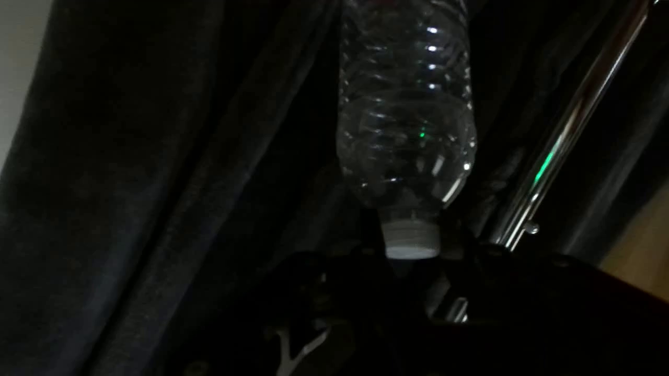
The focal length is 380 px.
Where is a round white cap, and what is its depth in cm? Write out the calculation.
Pixel: (412, 241)
Opposite edges: (408, 218), (413, 259)
Size in the image = √((413 - 408)² + (259 - 218)²) = 41 px
Actual size ≈ 1.7 cm
Depth = focal length · actual size / size in the image = 380 · 1.7 / 41 = 15.8 cm
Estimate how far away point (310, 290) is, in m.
0.111
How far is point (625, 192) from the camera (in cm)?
31.0
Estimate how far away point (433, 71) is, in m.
0.151
